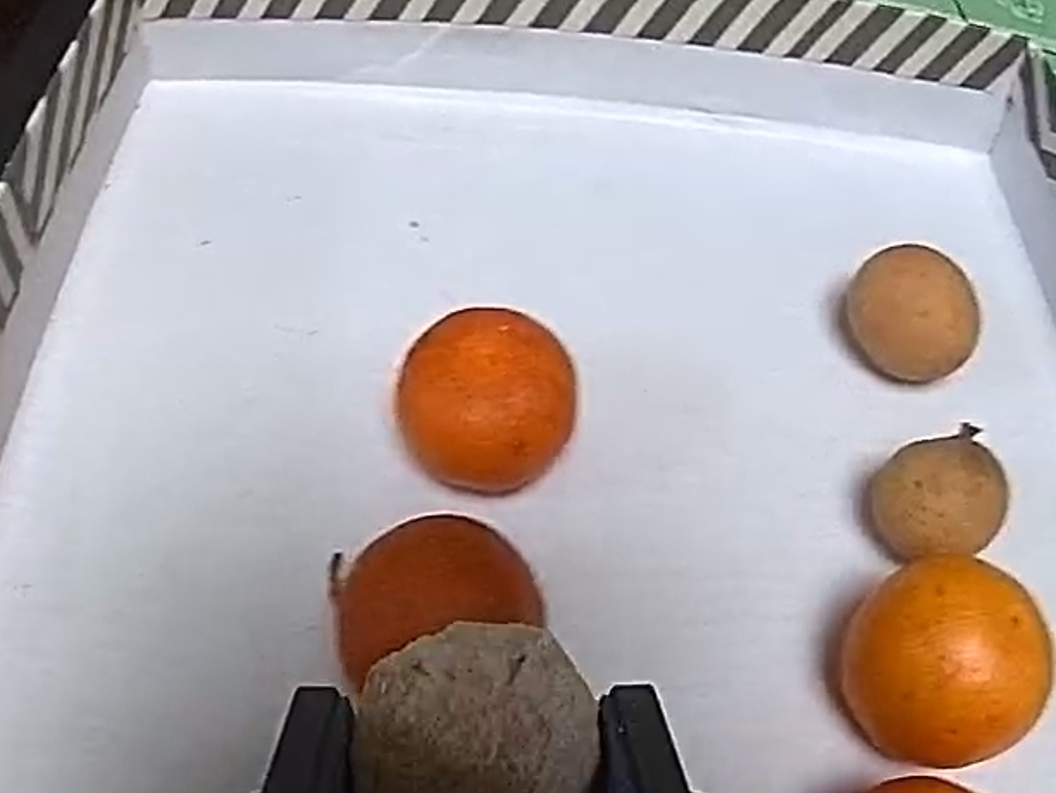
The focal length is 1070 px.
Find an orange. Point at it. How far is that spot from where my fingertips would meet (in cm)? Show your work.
Where the fingertips would meet: pixel (469, 721), depth ≈ 13.1 cm
Orange: pixel (488, 392), depth ≈ 17.1 cm
Ahead = object depth - fingertip depth = 17.1 - 13.1 = 4.0 cm
Right of the fingertips ≈ 0.3 cm
Down from the fingertips ≈ -4.3 cm
Distance = √(ahead² + right² + down²) = √(4.0² + 0.3² + (-4.3)²) = 5.9 cm
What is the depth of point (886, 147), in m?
0.247
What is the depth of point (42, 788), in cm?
15.0
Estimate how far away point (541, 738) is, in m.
0.111
